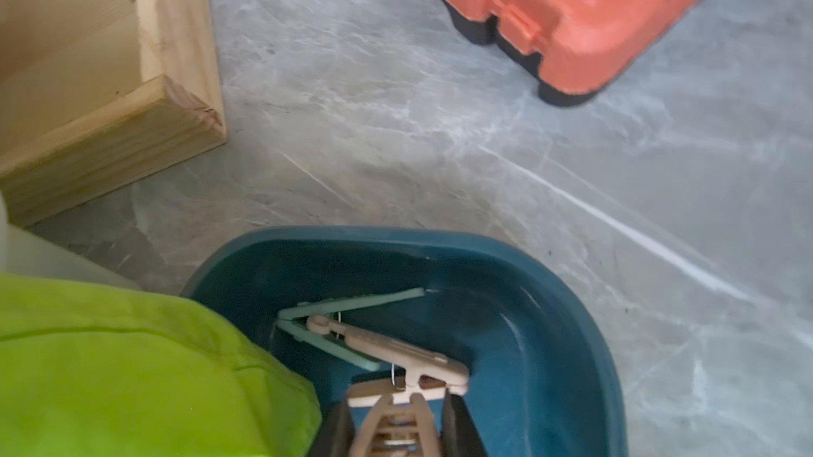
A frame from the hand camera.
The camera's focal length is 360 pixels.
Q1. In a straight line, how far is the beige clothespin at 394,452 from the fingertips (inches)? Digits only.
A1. 0.3

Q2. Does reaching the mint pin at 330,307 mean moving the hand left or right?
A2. left

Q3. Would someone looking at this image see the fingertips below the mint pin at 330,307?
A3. yes

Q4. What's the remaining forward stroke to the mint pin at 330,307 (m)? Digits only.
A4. 0.084

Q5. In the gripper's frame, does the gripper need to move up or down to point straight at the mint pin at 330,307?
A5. down

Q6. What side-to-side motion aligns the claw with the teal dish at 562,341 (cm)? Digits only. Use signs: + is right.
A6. 6.2

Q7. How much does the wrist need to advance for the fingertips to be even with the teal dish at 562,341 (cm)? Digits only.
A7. 3.8

